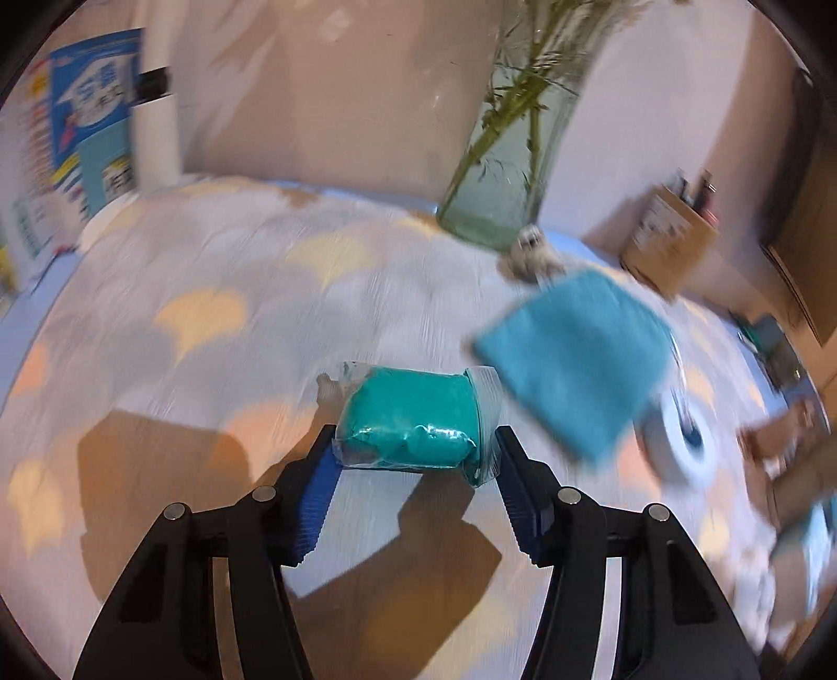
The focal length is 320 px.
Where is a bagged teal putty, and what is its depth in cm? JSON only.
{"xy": [402, 419], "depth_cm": 9.8}
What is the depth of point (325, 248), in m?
0.20
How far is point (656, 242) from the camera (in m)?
0.27
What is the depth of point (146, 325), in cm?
13.0
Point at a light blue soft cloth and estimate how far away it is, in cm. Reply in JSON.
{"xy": [582, 355], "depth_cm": 15.9}
